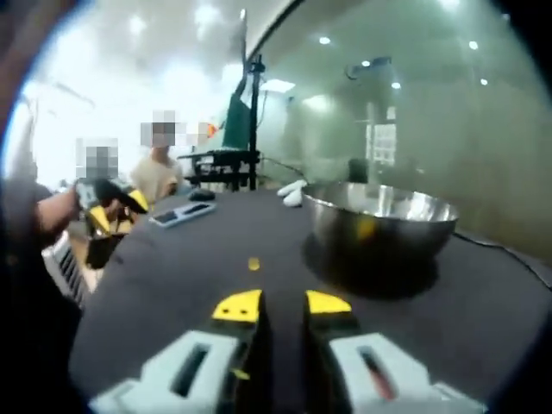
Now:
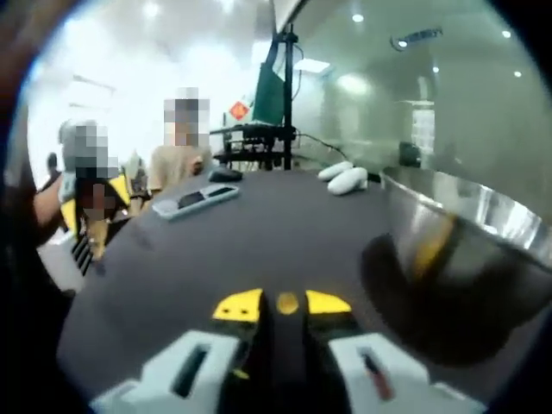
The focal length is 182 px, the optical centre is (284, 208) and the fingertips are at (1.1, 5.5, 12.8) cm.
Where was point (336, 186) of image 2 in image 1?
[289, 201]
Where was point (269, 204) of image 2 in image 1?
[239, 217]
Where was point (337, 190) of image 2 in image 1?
[290, 203]
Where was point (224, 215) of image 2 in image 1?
[204, 227]
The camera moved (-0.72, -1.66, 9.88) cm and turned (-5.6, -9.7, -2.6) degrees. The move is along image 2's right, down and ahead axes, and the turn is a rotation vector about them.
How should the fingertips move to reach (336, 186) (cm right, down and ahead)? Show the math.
Same point in image 1: (289, 201)
Lens distortion: too large to triangulate
Depth: about 35.8 cm
Right of the camera: about 10.8 cm
Down from the camera: about -4.5 cm
Offset = (right, down, depth) - fingertips = (10.8, -4.5, 35.8) - (1.1, 5.5, 12.8) = (9.7, -10.0, 23.0) cm
If I closed now, would that point be between the fingertips? no
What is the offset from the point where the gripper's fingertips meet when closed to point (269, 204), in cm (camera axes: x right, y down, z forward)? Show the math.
Same point in image 1: (239, 217)
Lens distortion: small
Corrected for the turn = (239, 217) rotated by (5.6, 9.7, 2.6) degrees = (271, 198)
Disparity in y = 198 - 204 = -6 px, too small to triangulate
Depth: about 30.2 cm
Right of the camera = (x - centre x) * depth / focal length = (269 - 284) * 30.2 / 182 = -2.5 cm
Down from the camera = (y - centre y) * depth / focal length = (204 - 208) * 30.2 / 182 = -0.7 cm
Offset = (right, down, depth) - fingertips = (-2.5, -0.7, 30.2) - (1.1, 5.5, 12.8) = (-3.6, -6.2, 17.4) cm
If I closed now, would that point be between the fingertips? no
